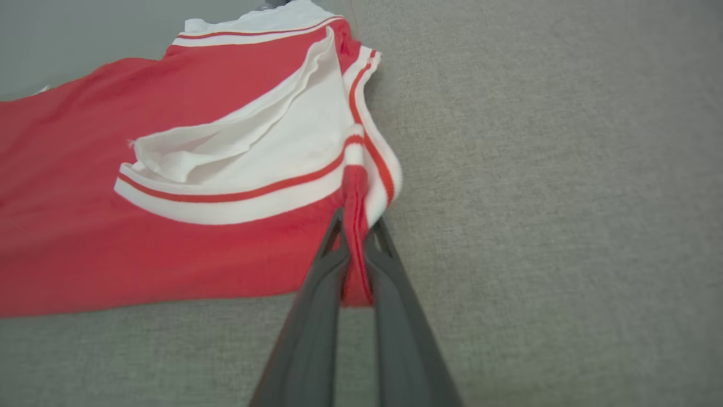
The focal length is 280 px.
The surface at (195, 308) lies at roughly 14.0 centimeters from the camera.
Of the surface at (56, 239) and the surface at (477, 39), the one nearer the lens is the surface at (56, 239).
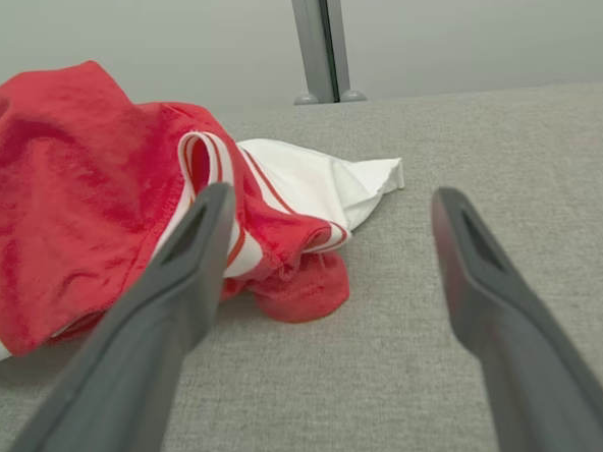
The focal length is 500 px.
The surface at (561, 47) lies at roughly 61.3 centimeters from the camera.
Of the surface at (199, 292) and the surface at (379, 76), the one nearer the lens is the surface at (199, 292).
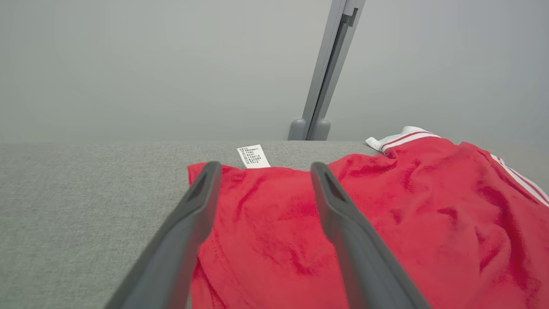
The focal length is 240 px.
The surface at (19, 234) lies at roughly 17.1 centimeters from the camera.
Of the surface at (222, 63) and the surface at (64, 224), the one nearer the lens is the surface at (64, 224).
